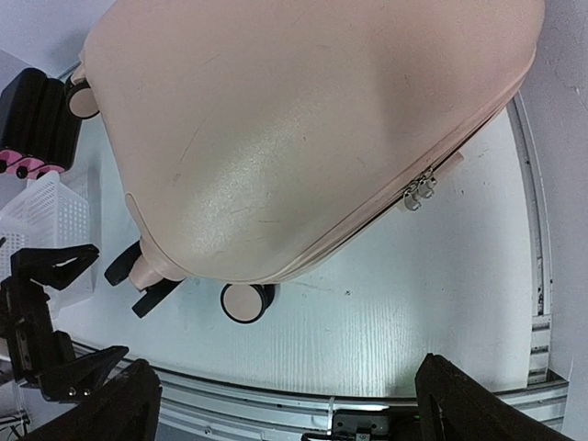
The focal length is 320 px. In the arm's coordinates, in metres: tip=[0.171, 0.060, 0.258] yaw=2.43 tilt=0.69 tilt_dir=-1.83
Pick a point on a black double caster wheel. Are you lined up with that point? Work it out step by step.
Black double caster wheel: at (245, 302)
Where the gripper would land, going straight down: (370, 300)
Offset right in the picture ≈ -0.138 m
Offset up in the picture ≈ 0.000 m
Picture right, in the arm's axes = (cos(yaw), sin(yaw)) = (cos(2.43), sin(2.43)) = (-0.757, 0.653)
Picture up, in the arm's axes = (-sin(yaw), cos(yaw)) = (-0.653, -0.757)
Move = offset right · picture right + offset up · picture up = -0.138 · (-0.757, 0.653) + 0.000 · (-0.653, -0.757) = (0.104, -0.090) m
Target = tip + move = (0.171, 0.060) + (0.104, -0.090) = (0.275, -0.030) m
Distance to move = √(0.104² + (-0.090)²) = 0.138 m
Lined up (within 0.02 m)? 0.138 ≥ 0.02, so no
